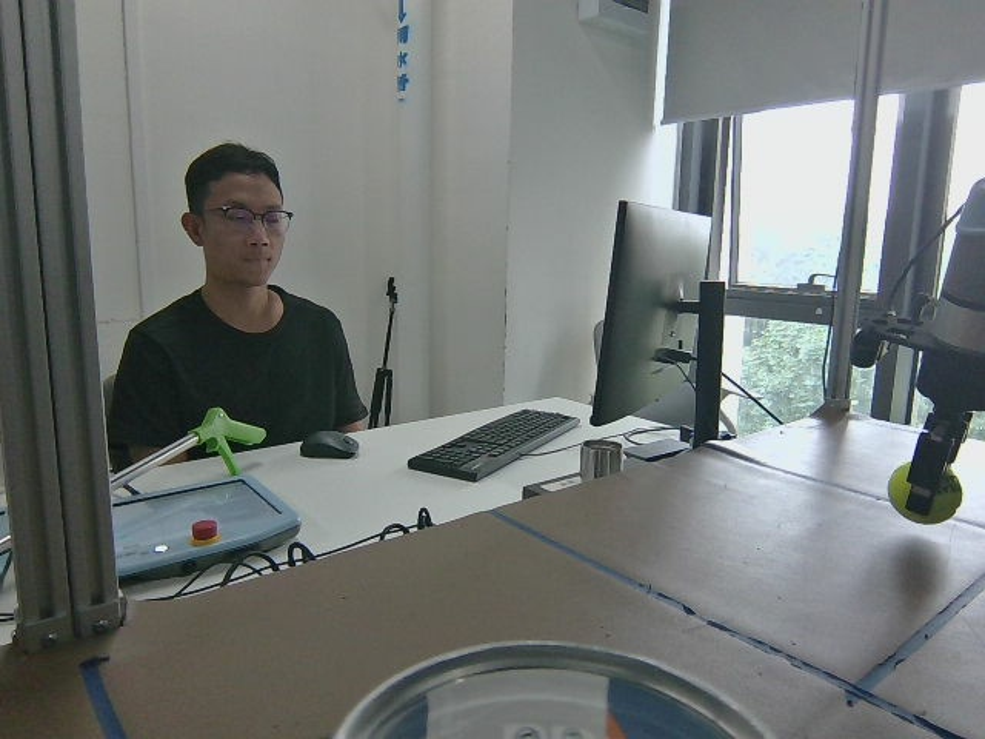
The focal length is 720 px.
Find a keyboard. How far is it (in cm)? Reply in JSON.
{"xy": [494, 445], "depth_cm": 132.6}
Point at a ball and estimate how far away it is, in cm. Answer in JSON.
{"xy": [945, 504], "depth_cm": 70.6}
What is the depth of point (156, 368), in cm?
130.0
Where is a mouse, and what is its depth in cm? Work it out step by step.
Location: (333, 445)
Edges: (302, 444), (357, 444)
Size in pixels = 357 - 302 = 55 px
Actual size: about 9.9 cm
Distance = focal length * actual size / size in pixels = 720 * 9.9 / 55 = 129.6 cm
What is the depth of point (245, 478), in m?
1.075
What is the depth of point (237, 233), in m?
1.337
